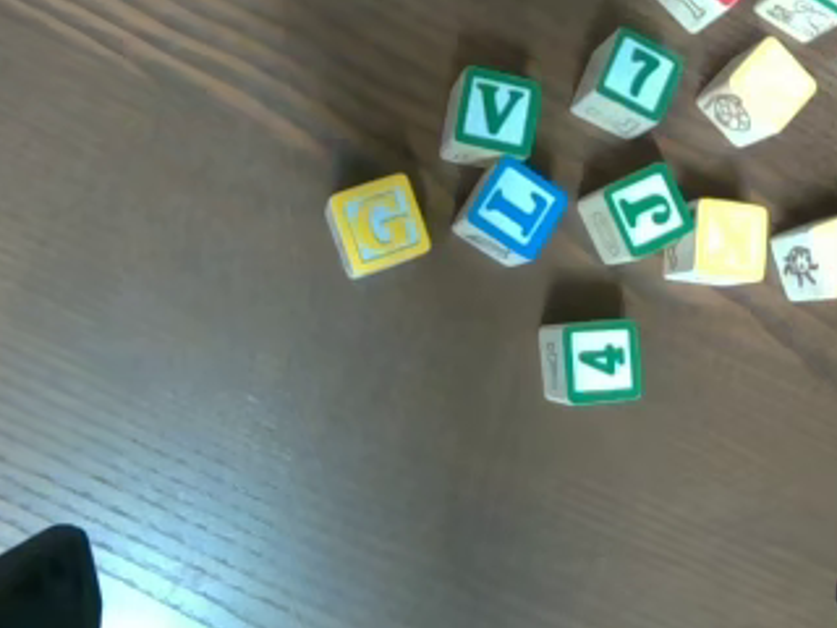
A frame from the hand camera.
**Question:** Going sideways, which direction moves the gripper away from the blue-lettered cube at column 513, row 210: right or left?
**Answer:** Left.

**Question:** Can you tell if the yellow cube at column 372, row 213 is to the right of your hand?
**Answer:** No.

